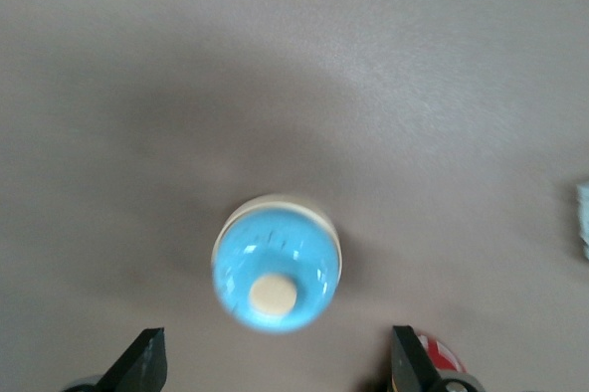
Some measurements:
Q1. Please tell me if, in the camera image, the end effector must shift up or down to be aimed at the light blue dome bell.
A1. Up.

